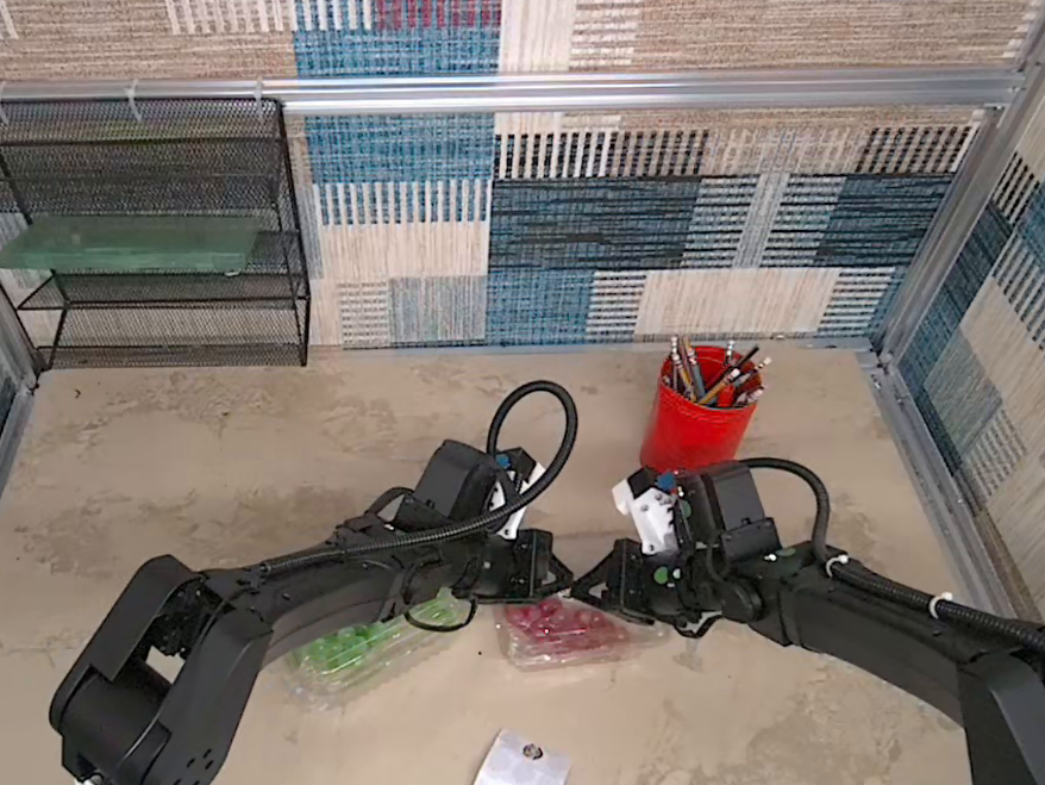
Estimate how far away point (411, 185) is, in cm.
108.0
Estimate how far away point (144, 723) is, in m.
0.51
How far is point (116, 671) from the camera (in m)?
0.53
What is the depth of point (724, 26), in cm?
92.9
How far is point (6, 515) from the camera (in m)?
1.08
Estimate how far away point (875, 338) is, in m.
1.26
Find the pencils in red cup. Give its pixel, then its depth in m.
(739, 382), 0.985 m
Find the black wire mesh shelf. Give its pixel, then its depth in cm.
(171, 235), 99.9 cm
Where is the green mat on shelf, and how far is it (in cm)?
(58, 244), 99.3 cm
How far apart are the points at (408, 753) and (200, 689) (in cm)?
44.4
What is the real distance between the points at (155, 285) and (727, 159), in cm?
72.7
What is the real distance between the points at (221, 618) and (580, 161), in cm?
74.0
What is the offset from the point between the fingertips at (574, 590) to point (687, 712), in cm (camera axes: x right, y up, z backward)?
11.3, -12.3, 0.5
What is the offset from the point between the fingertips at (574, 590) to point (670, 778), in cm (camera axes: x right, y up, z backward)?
8.6, -17.5, 4.2
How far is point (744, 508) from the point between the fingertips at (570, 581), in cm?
21.7
